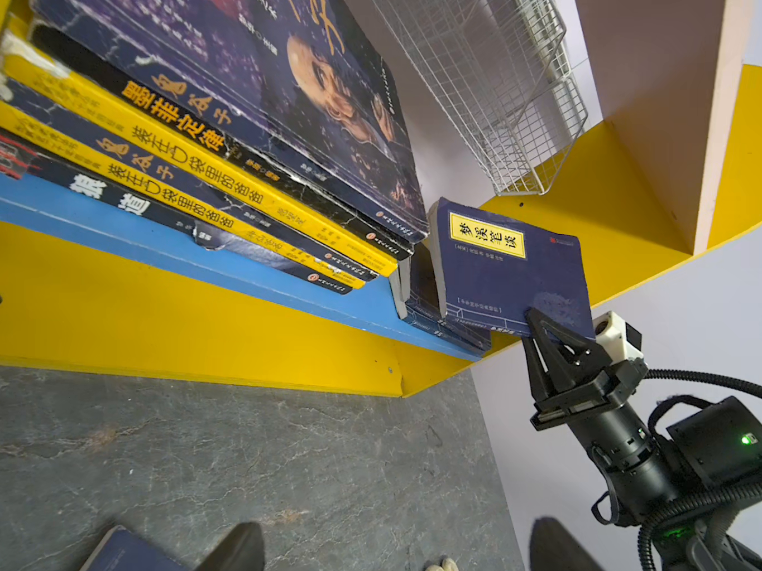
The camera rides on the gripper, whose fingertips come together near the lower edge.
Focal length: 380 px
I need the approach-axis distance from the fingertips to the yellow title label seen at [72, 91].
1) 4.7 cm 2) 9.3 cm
2
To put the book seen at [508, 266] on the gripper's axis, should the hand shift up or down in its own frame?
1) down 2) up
1
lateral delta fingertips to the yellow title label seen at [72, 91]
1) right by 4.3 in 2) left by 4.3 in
2
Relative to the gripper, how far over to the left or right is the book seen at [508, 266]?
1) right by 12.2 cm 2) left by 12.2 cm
1
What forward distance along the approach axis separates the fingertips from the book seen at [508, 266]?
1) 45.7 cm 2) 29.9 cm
2
